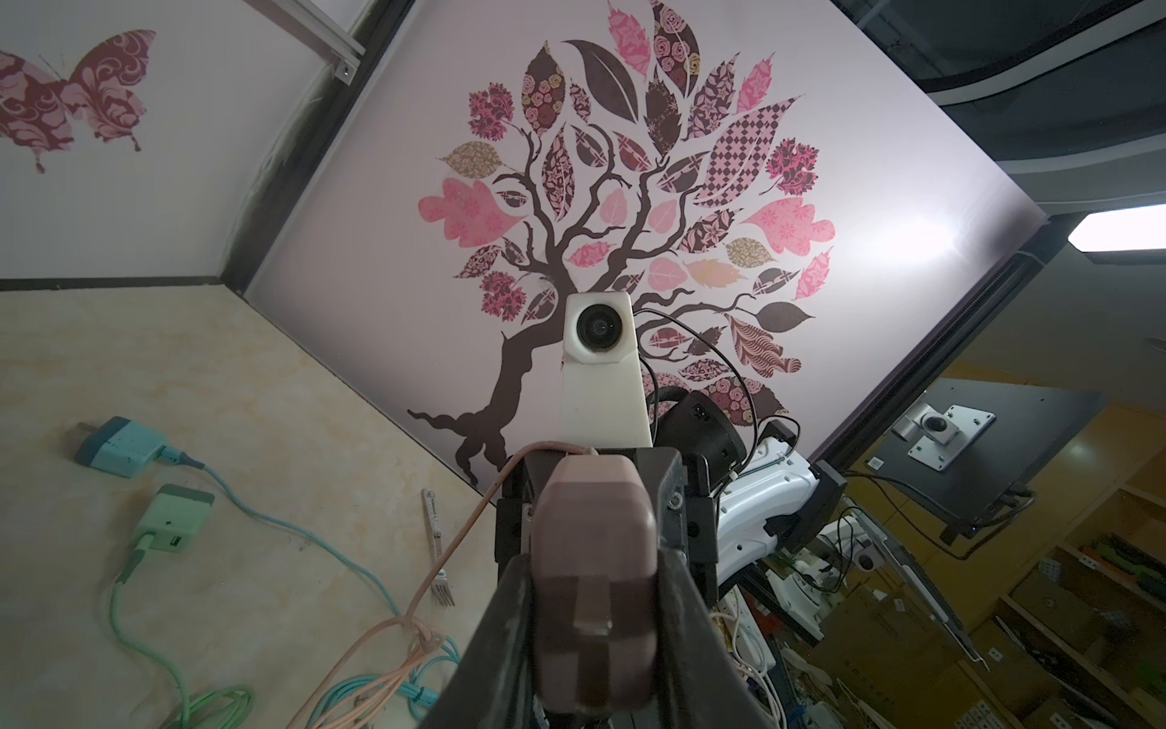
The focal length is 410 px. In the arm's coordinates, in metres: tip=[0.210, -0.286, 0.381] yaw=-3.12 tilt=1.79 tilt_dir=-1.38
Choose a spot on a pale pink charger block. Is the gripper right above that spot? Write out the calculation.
Pale pink charger block: at (593, 517)
Going straight down, the gripper lands: below the image
Offset right in the image ≈ -0.010 m
Offset up in the image ≈ -0.007 m (measured in the arm's xy plane; from this camera angle, the point appears above the landing spot)
Image right, in the arm's axes = (cos(yaw), sin(yaw)) = (cos(-3.12), sin(-3.12)) = (-1.000, -0.022)
Image up, in the arm's axes = (-sin(yaw), cos(yaw)) = (0.022, -1.000)
Move = offset right · image right + offset up · image up = -0.010 · (-1.000, -0.022) + (-0.007) · (0.022, -1.000) = (0.010, 0.007) m
Target = tip + move = (0.210, -0.286) + (0.010, 0.007) = (0.220, -0.279) m
Distance to move = √(0.010² + 0.007²) = 0.012 m
Lined up (within 0.02 m)? 0.012 < 0.02, so yes
